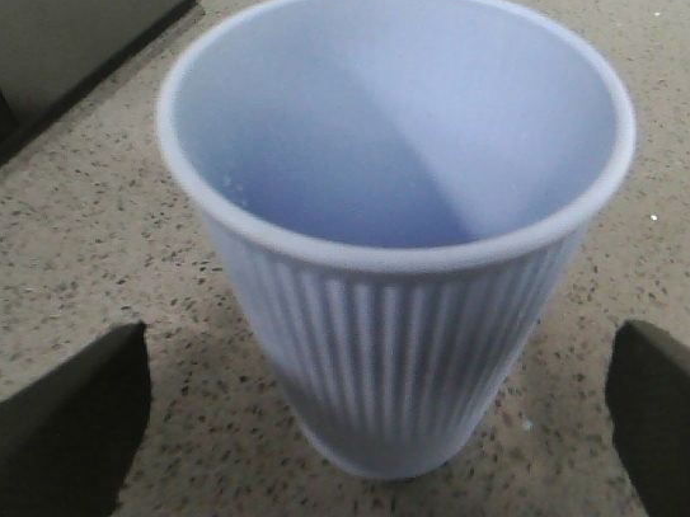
**Question:** How far must the jaws travel forward to reach the level of the pale blue ribbed cup seen at <398, 155>, in m? Reply in plain English.
**Answer:** About 0.060 metres along the axis.

**Question:** How much should the hand move up or down, in its own frame, to line up with the pale blue ribbed cup seen at <398, 155>, in m? Reply in plain English.
**Answer:** The pale blue ribbed cup seen at <398, 155> is 0.024 metres up.

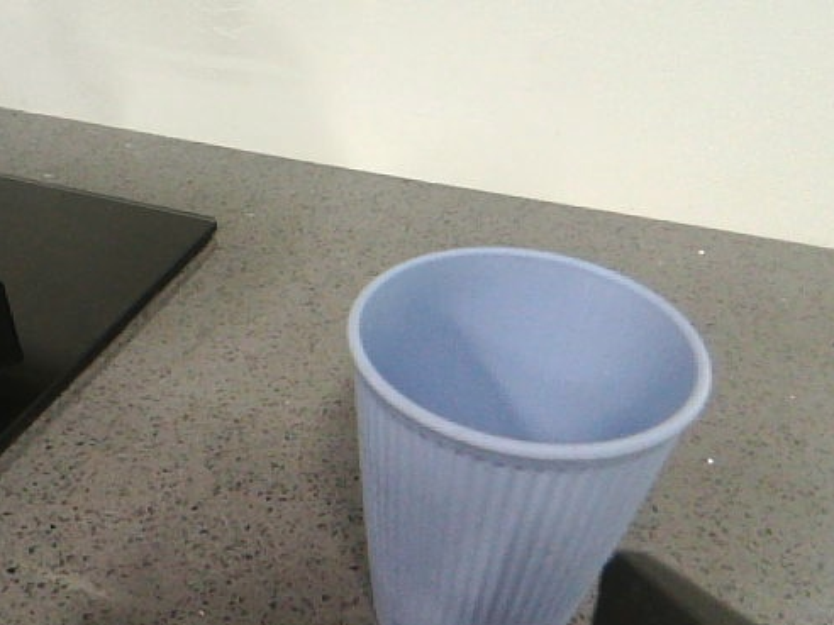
**Question:** How far must the jaws travel forward to reach the level of the pale blue ribbed cup seen at <529, 385>, in m? Reply in plain English.
**Answer:** About 0.124 metres along the axis.

